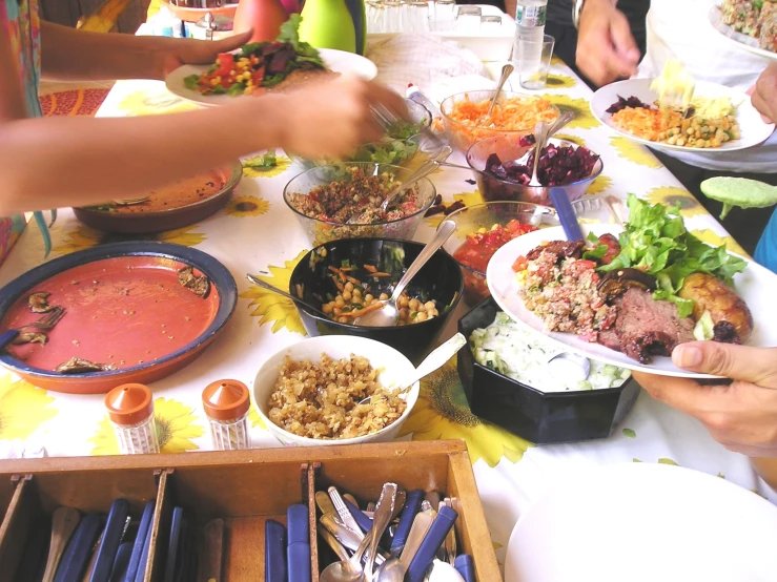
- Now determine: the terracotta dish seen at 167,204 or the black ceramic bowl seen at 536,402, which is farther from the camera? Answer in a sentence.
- The terracotta dish is the farther one.
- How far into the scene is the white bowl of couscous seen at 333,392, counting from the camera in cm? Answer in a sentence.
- That's 82.3 cm.
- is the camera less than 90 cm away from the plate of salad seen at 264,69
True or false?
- false
